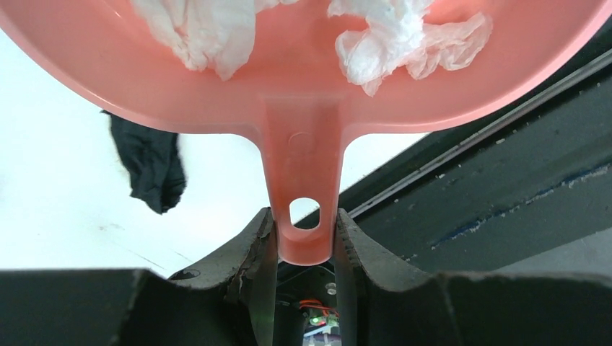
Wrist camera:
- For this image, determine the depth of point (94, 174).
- 26.8 centimetres.
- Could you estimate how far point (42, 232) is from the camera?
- 33.2 centimetres.
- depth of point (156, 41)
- 10.0 centimetres.
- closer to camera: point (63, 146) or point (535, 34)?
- Point (535, 34).
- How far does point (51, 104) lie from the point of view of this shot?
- 22.7 centimetres.
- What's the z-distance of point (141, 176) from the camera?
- 23.2 centimetres.
